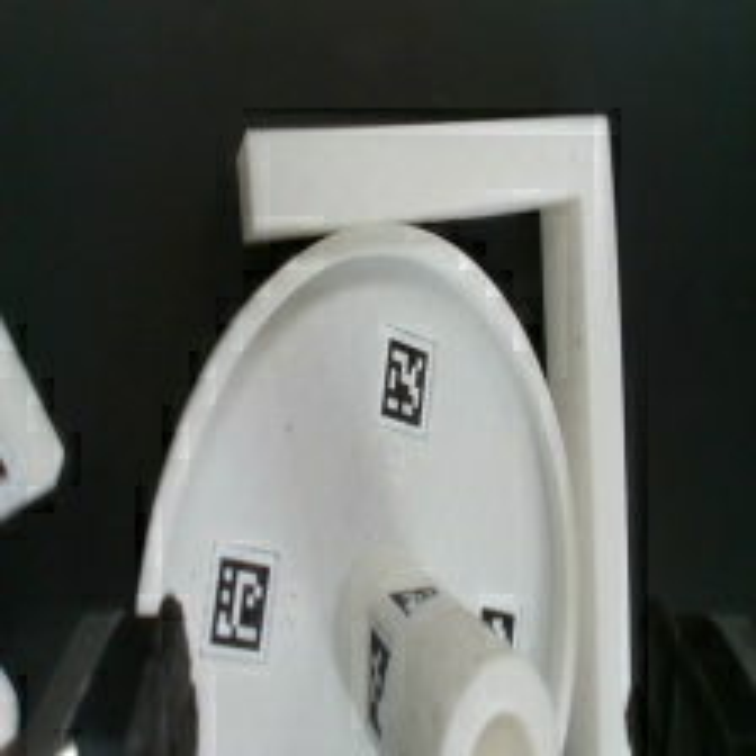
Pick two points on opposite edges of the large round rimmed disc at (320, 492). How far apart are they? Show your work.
True size ~ 18.1 cm
Endpoints: (155, 501), (566, 481)
Apparent size = sqrt((566 - 155)**2 + (501 - 481)**2) = 411 px
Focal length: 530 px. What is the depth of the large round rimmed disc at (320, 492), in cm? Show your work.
Depth = focal length * true size / apparent size = 530 * 18.1 / 411 = 23.3 cm
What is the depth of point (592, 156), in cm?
24.4
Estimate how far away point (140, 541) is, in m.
0.206
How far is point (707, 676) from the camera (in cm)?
7.1
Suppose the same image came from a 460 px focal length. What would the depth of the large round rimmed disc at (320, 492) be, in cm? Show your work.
Depth = focal length * true size / apparent size = 460 * 18.1 / 411 = 20.3 cm
